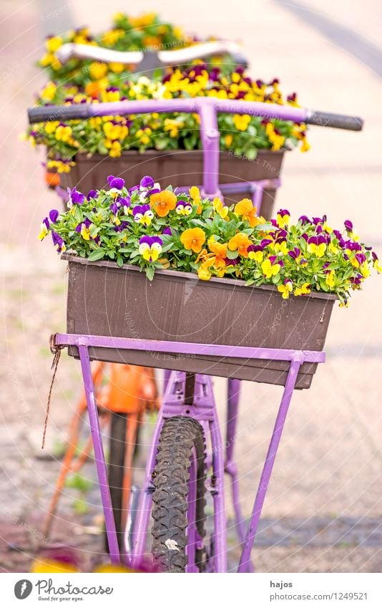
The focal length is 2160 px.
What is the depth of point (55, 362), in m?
4.550
